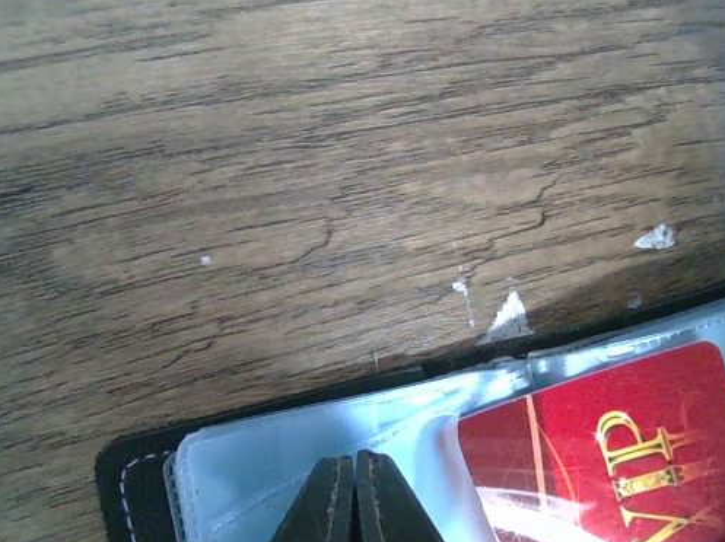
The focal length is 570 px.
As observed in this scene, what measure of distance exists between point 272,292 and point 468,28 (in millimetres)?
65

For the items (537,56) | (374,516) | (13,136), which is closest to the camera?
(374,516)

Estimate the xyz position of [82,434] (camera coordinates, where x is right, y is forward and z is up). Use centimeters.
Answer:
(-4.6, 9.2, -2.7)

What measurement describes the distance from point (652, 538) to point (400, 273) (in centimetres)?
6.8

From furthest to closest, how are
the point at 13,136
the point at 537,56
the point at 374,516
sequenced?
the point at 537,56 → the point at 13,136 → the point at 374,516

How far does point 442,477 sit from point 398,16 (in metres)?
0.087

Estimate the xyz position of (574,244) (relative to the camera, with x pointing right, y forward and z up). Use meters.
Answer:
(0.044, 0.119, 0.006)

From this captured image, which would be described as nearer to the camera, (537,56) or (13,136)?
(13,136)

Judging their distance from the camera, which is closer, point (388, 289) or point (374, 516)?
point (374, 516)

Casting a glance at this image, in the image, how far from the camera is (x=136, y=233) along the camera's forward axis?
0.095m

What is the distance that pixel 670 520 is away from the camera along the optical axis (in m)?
0.105

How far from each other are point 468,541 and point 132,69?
10.1 centimetres

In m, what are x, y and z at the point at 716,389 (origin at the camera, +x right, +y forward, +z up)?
(0.068, 0.110, -0.023)

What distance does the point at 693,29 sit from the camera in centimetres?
13.0

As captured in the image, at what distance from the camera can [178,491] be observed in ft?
0.297

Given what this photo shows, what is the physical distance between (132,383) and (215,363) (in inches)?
0.55

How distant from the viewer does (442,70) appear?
0.112 m

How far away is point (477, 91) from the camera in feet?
0.375

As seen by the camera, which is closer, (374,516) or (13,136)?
(374,516)

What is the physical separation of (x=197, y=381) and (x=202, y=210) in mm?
29

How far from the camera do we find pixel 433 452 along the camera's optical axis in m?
0.102

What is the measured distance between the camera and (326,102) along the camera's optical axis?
0.346 feet

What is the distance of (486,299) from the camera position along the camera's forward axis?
0.113m
